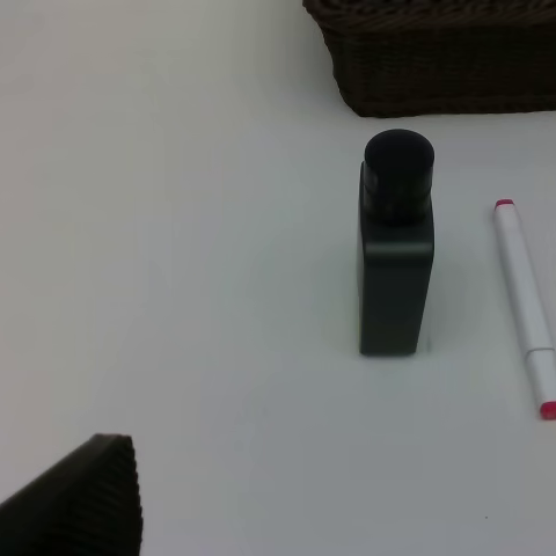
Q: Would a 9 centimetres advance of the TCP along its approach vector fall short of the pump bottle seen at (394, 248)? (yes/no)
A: Yes.
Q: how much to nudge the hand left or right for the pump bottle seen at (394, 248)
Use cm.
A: 1.6 to the right
